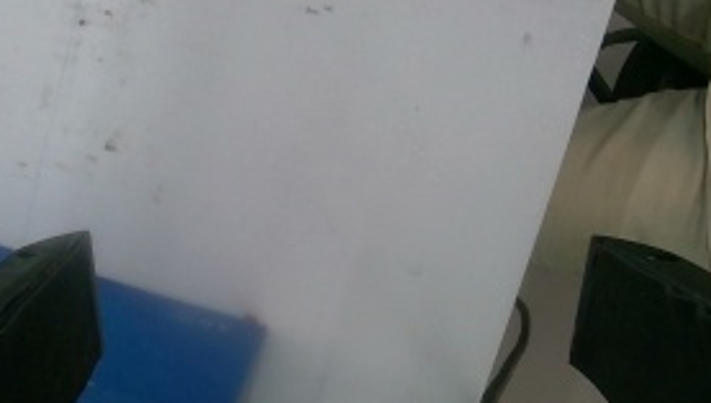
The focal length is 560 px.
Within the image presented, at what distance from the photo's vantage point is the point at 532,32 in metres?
0.332

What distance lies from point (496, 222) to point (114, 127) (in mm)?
233

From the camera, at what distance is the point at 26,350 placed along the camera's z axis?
0.067 metres

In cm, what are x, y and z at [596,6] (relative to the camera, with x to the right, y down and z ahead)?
(13.2, -10.8, 33.4)

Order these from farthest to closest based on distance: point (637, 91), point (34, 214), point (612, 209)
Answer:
point (637, 91), point (612, 209), point (34, 214)

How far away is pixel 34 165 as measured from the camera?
32.0 cm

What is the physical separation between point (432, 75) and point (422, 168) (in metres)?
0.053

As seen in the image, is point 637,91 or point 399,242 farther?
point 637,91

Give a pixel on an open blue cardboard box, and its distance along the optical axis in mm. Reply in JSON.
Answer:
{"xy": [162, 350], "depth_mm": 248}

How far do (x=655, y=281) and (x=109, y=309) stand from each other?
0.262 metres

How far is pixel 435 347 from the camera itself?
1.103 ft

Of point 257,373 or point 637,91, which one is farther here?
point 637,91

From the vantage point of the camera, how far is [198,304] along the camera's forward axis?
1.077 feet

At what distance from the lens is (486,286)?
1.104ft

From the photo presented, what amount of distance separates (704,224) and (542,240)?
0.360 feet

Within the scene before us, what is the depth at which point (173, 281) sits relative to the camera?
12.84 inches

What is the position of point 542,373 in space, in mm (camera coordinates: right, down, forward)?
(315, 294, 988)

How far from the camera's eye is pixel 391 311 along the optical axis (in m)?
0.334
